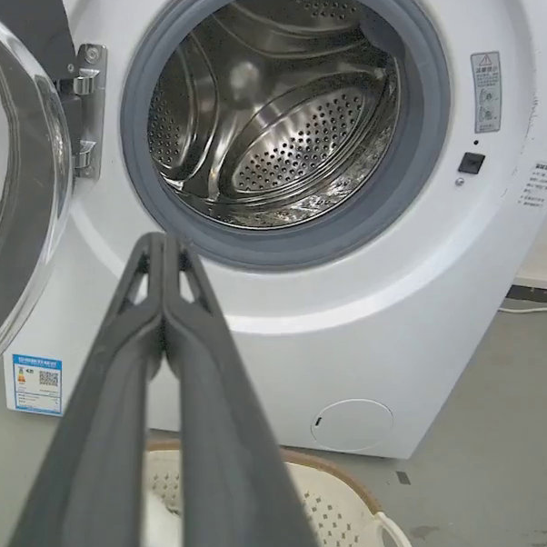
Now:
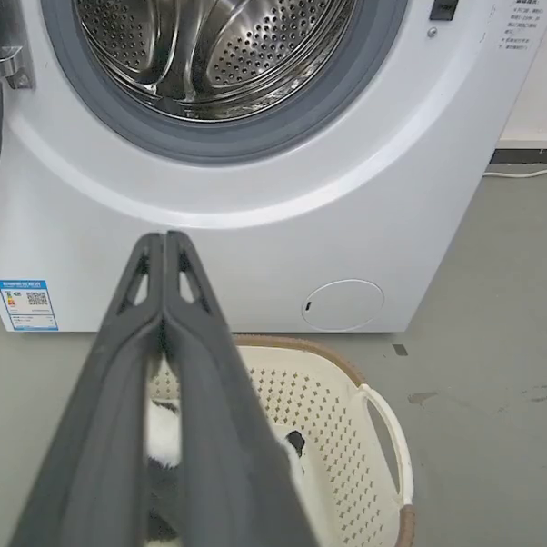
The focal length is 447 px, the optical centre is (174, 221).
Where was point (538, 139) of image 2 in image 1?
[529, 277]
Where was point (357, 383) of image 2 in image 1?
[373, 511]
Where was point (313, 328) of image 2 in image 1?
[319, 445]
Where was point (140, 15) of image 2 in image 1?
[179, 119]
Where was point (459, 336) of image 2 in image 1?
[460, 469]
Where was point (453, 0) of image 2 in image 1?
[480, 158]
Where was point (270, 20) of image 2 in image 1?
[295, 140]
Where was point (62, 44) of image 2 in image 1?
[132, 145]
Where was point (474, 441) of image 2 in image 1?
out of view
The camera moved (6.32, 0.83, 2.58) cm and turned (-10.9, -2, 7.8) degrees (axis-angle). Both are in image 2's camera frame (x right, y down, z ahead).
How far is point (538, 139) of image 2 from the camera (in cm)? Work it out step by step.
Same point in image 1: (529, 277)
Lens distortion: too large to triangulate
Depth by eye ≈ 105.9 cm
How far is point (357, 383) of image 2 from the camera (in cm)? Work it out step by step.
Same point in image 1: (373, 511)
Lens distortion: too large to triangulate
Depth by eye ≈ 46.4 cm
